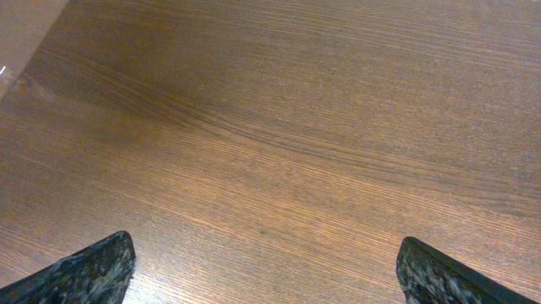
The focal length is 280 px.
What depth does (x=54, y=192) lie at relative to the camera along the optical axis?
34.7 centimetres

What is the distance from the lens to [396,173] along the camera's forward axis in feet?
0.97

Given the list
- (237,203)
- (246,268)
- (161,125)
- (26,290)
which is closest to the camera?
(26,290)

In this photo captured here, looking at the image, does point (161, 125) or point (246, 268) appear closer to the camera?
point (246, 268)

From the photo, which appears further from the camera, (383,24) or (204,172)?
(383,24)

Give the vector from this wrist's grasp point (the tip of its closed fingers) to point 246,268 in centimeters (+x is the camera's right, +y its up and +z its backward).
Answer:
(-2.5, -8.7, -18.9)

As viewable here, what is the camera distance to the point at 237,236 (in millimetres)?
297

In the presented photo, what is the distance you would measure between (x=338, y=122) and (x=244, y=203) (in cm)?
14.4

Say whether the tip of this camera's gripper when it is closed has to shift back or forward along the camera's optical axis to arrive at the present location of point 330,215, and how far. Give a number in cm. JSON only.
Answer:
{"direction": "forward", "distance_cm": 19.6}

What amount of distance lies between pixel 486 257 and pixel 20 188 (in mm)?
544

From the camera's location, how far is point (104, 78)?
0.40 m

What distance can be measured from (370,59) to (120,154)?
344 millimetres

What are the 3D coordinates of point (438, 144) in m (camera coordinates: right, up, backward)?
(0.184, 0.009, -0.300)

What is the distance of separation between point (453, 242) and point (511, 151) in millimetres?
119

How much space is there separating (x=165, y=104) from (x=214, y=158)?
0.11 meters

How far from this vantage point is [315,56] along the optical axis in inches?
14.26

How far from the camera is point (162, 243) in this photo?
0.31 metres

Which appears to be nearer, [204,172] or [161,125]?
[204,172]

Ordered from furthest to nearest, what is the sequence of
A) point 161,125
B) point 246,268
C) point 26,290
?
point 161,125 > point 246,268 > point 26,290

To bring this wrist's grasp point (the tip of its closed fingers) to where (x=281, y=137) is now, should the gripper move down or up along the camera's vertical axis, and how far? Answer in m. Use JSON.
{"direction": "up", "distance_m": 0.052}

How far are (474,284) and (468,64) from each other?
0.35 meters

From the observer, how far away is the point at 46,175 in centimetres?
35.8

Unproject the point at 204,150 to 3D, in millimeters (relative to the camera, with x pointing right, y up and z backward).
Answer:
(-81, 2, -337)

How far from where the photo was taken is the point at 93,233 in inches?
12.64

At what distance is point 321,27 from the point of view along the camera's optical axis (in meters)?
0.38

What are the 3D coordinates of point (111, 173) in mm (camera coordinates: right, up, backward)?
(-202, -27, -345)

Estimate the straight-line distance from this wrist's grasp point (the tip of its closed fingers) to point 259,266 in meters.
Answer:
0.21
